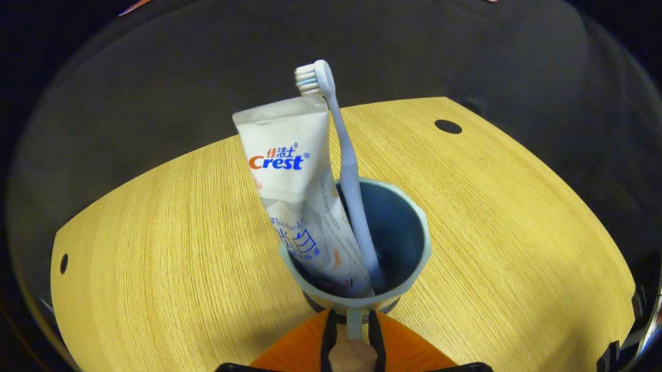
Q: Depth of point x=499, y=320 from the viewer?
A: 16.4 cm
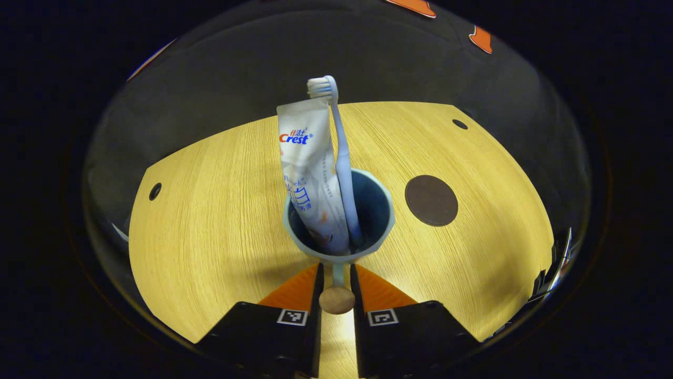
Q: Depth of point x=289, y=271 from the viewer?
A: 18.8 cm
